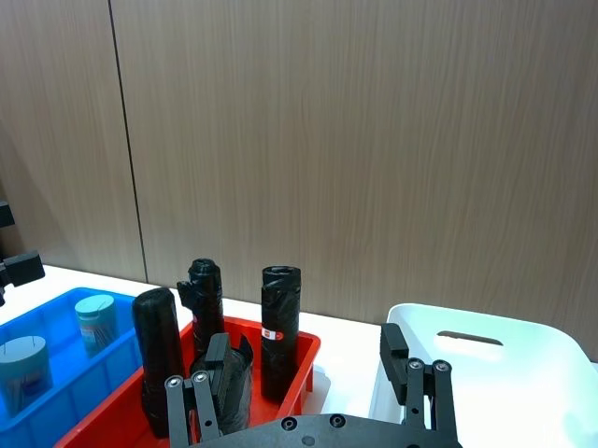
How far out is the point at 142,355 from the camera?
0.365 metres

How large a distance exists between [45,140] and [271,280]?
590mm

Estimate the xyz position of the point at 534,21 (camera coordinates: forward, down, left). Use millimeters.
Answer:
(428, -238, -279)

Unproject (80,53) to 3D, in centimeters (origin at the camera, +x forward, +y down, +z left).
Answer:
(62.7, -29.5, 37.2)

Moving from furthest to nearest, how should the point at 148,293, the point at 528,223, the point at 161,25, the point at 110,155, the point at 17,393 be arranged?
the point at 110,155 > the point at 161,25 > the point at 528,223 > the point at 17,393 > the point at 148,293

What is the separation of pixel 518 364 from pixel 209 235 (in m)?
0.500

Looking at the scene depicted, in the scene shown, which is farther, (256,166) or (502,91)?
(256,166)

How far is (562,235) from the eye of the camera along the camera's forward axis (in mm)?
485

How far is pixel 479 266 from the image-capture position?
1.746 ft

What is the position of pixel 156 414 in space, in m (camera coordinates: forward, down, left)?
(0.379, 0.198, 0.146)

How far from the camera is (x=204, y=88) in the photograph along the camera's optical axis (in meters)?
0.585

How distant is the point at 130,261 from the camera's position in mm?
740

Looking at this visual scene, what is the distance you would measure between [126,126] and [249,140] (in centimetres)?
23.5

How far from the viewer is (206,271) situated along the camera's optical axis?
442 mm

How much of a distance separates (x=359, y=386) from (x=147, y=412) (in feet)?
0.843

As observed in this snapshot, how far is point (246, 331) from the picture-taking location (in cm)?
48.3

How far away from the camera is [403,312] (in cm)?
44.5

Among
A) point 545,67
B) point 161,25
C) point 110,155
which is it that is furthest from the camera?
point 110,155

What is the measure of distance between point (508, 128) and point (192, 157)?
47.9 cm

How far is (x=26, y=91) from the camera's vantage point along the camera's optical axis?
0.683m

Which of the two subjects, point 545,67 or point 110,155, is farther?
point 110,155

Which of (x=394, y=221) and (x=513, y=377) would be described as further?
(x=394, y=221)

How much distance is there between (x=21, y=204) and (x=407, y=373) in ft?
2.969
